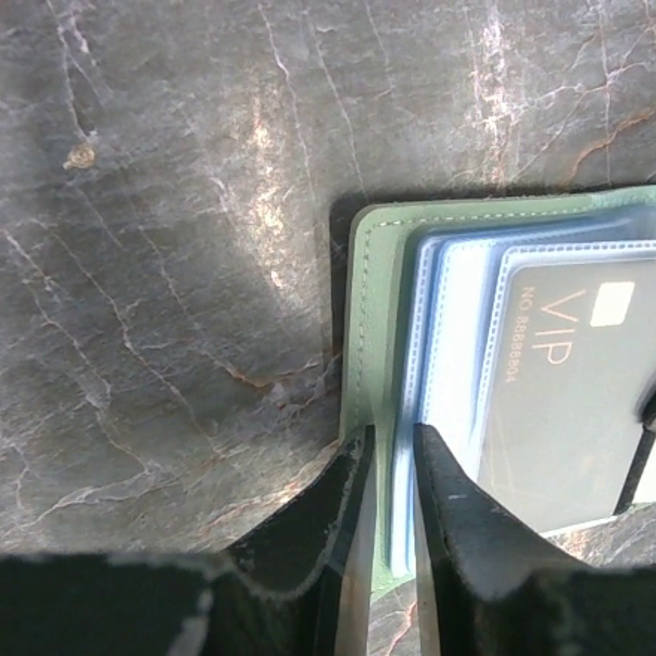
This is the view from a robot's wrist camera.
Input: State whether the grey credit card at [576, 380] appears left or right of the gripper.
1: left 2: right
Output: 2
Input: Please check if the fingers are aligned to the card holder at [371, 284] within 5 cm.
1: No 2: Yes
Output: 2
